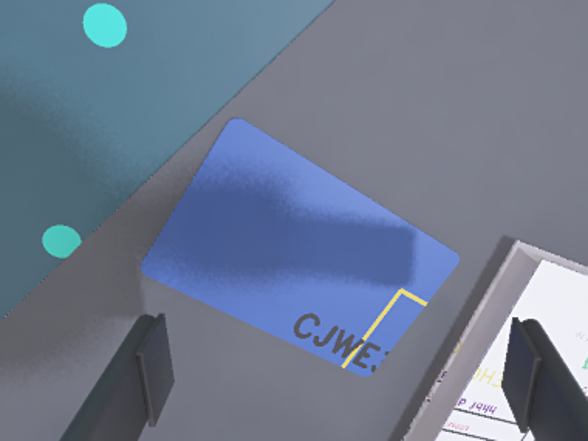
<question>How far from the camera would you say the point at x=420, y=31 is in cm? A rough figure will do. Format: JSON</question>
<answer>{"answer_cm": 14}</answer>
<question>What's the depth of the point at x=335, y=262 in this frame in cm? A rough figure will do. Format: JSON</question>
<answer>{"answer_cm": 16}</answer>
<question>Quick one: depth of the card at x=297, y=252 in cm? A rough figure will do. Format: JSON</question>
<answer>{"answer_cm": 16}</answer>
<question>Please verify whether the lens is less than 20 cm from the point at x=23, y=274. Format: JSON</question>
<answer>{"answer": true}</answer>
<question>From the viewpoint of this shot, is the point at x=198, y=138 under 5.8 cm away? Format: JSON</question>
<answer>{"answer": false}</answer>
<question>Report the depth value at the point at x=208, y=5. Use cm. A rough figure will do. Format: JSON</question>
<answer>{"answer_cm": 13}</answer>
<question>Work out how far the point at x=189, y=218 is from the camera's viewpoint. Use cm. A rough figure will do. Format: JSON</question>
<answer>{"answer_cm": 15}</answer>
